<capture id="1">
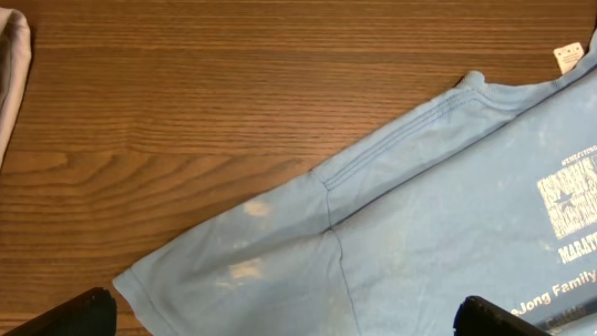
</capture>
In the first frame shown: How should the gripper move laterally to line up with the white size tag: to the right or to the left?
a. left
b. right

b

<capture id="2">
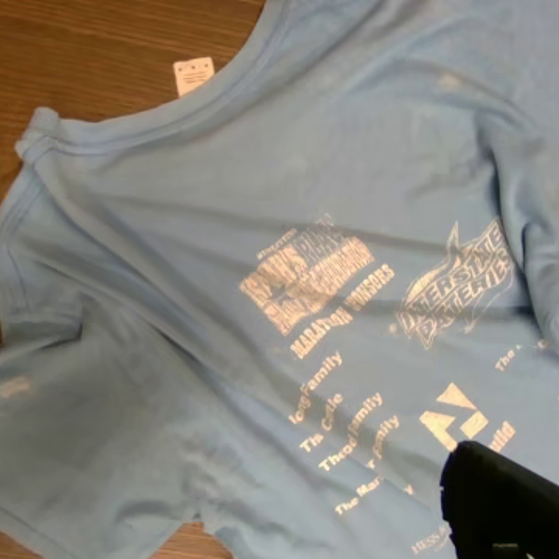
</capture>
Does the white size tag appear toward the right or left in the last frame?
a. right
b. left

b

